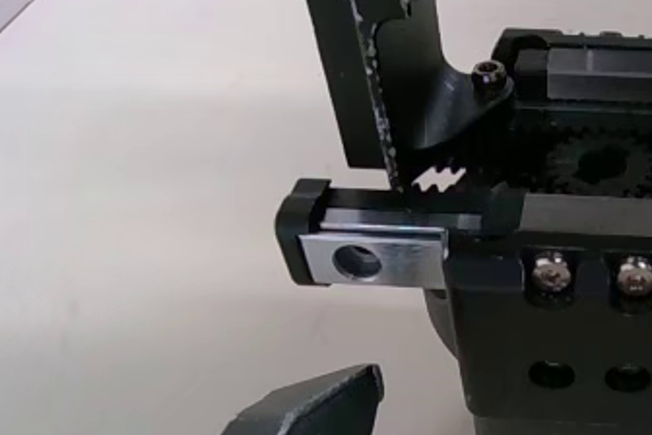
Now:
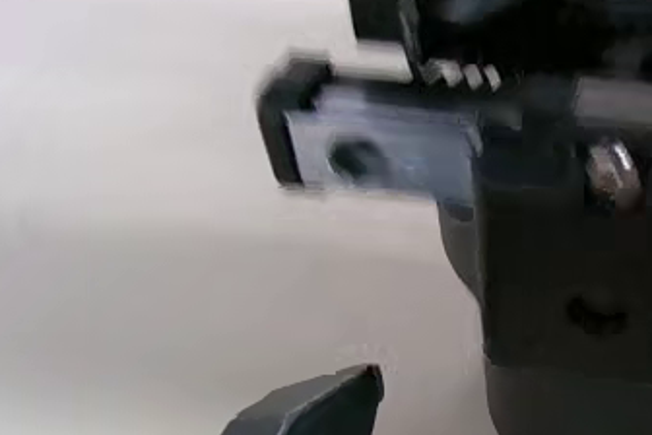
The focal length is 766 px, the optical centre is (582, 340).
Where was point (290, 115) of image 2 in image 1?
[303, 237]
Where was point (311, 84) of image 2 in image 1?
[317, 205]
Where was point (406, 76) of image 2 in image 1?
[389, 190]
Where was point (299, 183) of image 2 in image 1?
[312, 283]
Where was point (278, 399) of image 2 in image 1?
on the gripper
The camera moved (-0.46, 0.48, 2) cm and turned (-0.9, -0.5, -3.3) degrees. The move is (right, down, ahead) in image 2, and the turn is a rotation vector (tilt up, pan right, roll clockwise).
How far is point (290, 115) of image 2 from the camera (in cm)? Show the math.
Match in image 1: (303, 237)
Lens distortion: small
Without the rotation = (303, 237) rotated by (0.9, 0.5, 3.3) degrees = (317, 209)
Parallax in y = 209 - 115 = 94 px
Pixels from centre = 209 - 340 = -131 px
Depth = (focal length * move down - pixels from centre * move ahead) / parallax = (766 * 0.48 - (-131) * 2) / 94 = (367.68 - (-262)) / 94 = 629.68 / 94 = 6.7 cm
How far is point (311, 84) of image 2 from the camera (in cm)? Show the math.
Match in image 1: (317, 205)
Lens distortion: small
Without the rotation = (317, 205) rotated by (0.9, 0.5, 3.3) degrees = (332, 178)
Parallax in y = 178 - 84 = 94 px
Pixels from centre = 178 - 340 = -162 px
Depth = (focal length * move down - pixels from centre * move ahead) / parallax = (766 * 0.48 - (-162) * 2) / 94 = (367.68 - (-324)) / 94 = 691.68 / 94 = 7.4 cm
